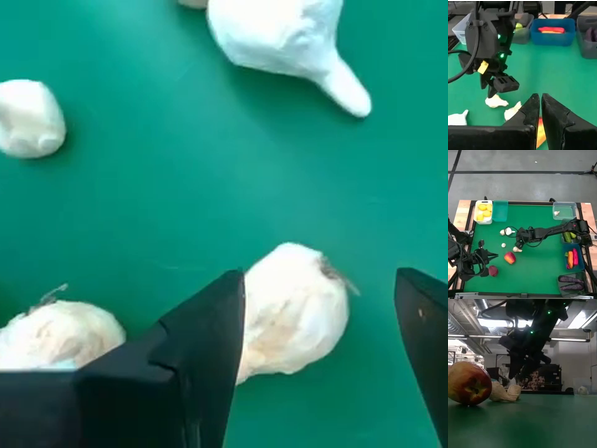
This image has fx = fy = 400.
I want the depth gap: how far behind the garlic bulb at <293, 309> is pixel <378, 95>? Something like 5.3 centimeters.
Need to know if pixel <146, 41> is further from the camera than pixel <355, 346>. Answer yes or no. yes
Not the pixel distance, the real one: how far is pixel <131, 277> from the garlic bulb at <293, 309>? approx 8.0 centimeters
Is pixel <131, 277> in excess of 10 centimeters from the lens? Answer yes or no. yes
